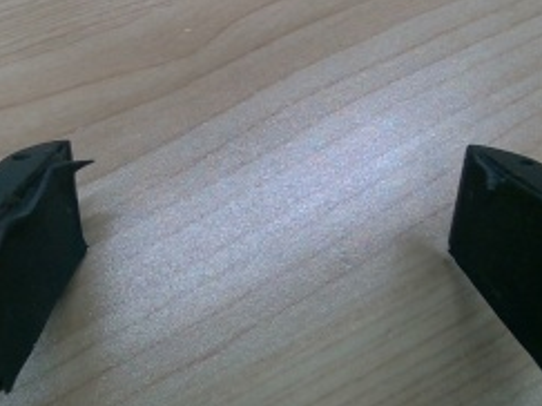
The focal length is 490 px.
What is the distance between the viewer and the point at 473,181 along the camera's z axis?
3.46 inches

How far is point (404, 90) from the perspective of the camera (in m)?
0.127

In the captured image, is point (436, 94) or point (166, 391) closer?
point (166, 391)

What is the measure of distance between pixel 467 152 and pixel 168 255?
0.062m

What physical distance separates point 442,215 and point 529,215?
3.8 cm

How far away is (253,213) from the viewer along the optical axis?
10.9 centimetres

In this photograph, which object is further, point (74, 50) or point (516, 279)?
point (74, 50)

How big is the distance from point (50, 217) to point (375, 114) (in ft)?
0.268

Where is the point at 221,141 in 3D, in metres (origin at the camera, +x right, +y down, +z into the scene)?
(-0.012, -0.015, 0.115)

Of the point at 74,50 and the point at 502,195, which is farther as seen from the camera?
the point at 74,50

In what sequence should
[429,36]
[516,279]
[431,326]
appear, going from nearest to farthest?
[516,279] < [431,326] < [429,36]

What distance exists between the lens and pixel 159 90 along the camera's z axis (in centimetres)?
11.8

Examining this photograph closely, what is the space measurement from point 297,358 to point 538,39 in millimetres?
112

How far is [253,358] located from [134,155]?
5.2 cm

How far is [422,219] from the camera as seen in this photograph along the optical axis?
113mm

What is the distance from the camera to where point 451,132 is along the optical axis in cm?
12.4

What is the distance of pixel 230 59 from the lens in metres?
0.124

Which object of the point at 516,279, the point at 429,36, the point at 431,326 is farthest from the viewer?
the point at 429,36

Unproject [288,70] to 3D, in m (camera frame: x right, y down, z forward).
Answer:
(0.004, -0.035, 0.125)

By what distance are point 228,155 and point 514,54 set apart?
0.280ft

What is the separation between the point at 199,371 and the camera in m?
0.095

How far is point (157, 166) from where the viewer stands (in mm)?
110

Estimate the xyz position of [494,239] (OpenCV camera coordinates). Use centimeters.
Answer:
(3.7, 0.6, 8.4)
